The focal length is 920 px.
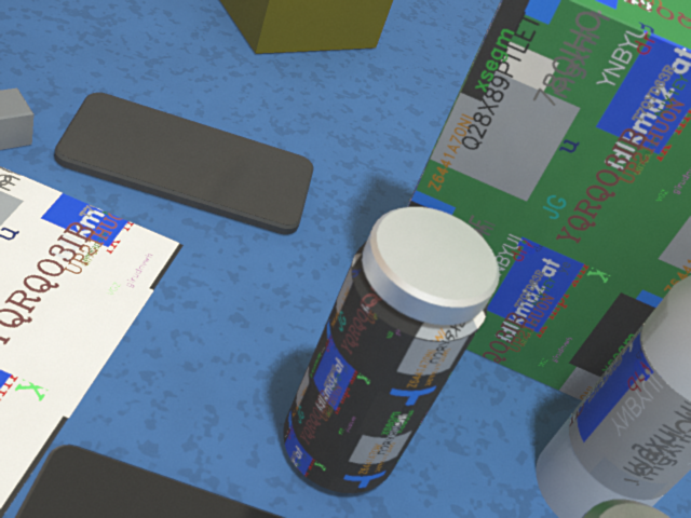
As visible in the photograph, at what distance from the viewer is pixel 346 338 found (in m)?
0.387

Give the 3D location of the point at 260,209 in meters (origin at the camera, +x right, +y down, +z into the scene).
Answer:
(-0.052, -0.030, 0.567)

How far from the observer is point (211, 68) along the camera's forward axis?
0.670m

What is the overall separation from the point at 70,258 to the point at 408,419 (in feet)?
0.713

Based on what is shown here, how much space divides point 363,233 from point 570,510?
0.706 feet

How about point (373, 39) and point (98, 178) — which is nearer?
point (98, 178)

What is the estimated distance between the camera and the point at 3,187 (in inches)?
20.87

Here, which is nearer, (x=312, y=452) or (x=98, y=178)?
(x=312, y=452)

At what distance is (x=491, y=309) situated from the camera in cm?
52.0

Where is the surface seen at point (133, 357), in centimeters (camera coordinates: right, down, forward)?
(-10.9, 5.1, 47.4)

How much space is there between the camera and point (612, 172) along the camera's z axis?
44.4cm

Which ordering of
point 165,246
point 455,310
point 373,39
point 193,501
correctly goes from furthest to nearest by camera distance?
point 373,39, point 165,246, point 193,501, point 455,310

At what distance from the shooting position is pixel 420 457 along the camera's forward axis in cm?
48.3

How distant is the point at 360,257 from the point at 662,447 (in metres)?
0.169

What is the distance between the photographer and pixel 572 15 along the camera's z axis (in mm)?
402

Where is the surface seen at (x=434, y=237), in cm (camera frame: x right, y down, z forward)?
(3.7, -0.9, 37.9)

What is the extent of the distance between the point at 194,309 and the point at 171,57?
0.778 ft

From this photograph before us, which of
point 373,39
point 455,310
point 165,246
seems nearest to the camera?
point 455,310

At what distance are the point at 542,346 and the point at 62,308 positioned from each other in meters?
0.267

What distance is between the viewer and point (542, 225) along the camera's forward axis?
0.475 meters

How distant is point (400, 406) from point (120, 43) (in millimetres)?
387

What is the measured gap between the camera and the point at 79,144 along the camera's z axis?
1.843 ft

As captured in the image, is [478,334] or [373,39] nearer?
[478,334]
